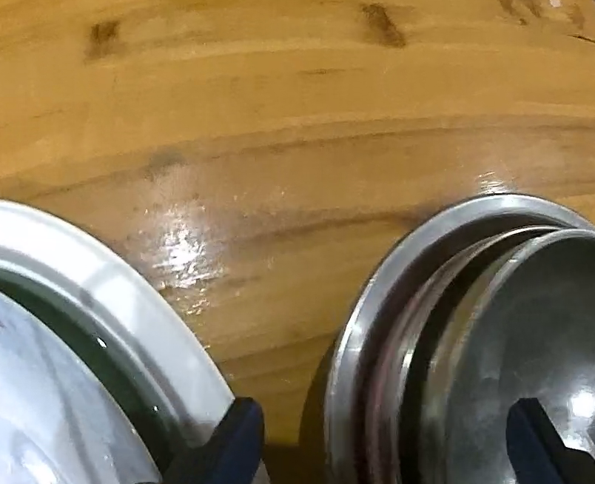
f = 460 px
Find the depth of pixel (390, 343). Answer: 110 millimeters.
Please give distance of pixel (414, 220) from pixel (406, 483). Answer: 120 millimeters.
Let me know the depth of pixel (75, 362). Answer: 109 millimeters.
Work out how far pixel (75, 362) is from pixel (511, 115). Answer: 232 millimeters.
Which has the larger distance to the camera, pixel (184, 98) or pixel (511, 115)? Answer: Pixel (511, 115).
